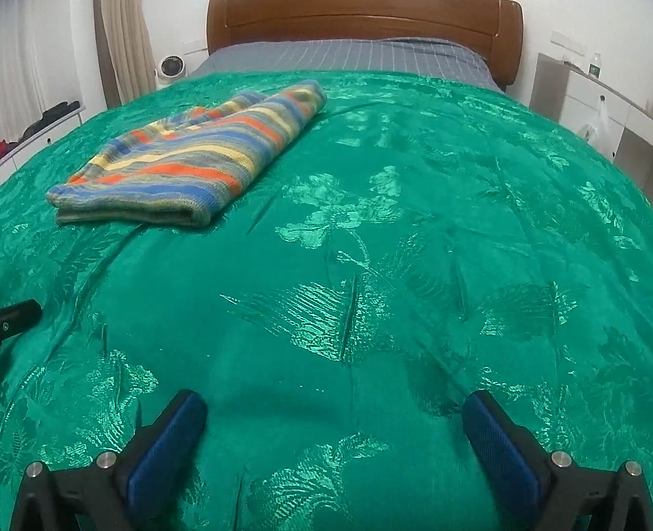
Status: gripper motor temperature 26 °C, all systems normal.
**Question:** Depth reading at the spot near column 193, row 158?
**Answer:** about 0.189 m

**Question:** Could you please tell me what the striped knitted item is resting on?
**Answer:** The green bedspread

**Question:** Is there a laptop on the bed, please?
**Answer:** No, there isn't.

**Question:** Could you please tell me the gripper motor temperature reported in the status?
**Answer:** The gripper motor temperature is 26 °C.

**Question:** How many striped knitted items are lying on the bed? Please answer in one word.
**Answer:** One

